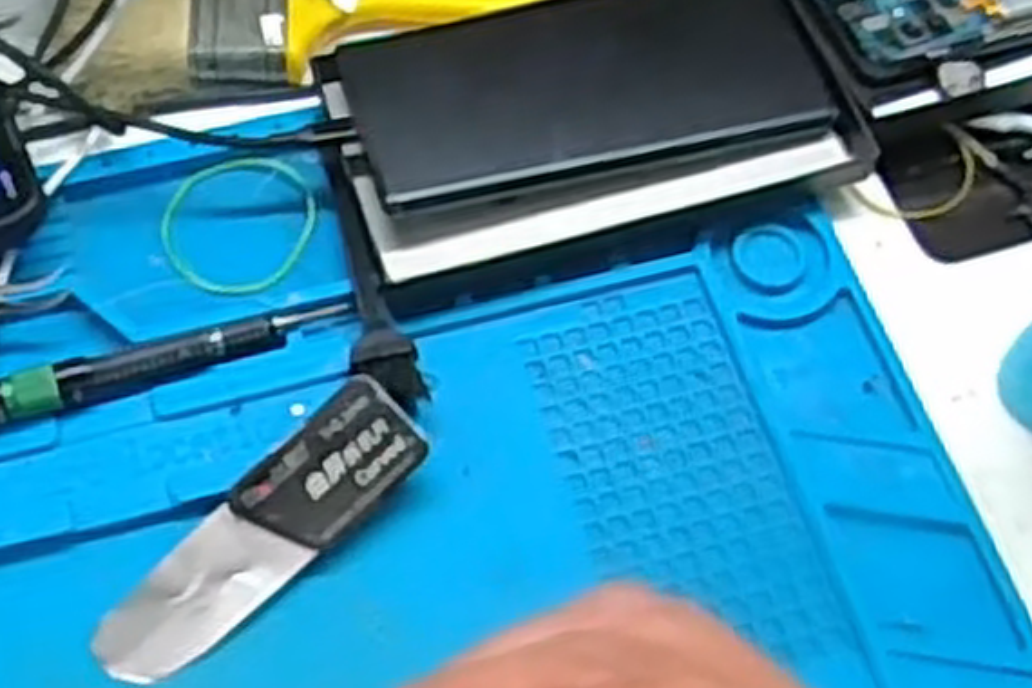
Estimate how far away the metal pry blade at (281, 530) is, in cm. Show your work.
Opposite edges: (109, 678), (402, 407)
Actual size ≈ 11.8 cm
Size in the image = √((402 − 109)² + (678 − 407)²) = 399 px
Focal length ≈ 1390 px
Depth = focal length × actual size / size in the image = 1390 × 11.8 / 399 = 41.1 cm
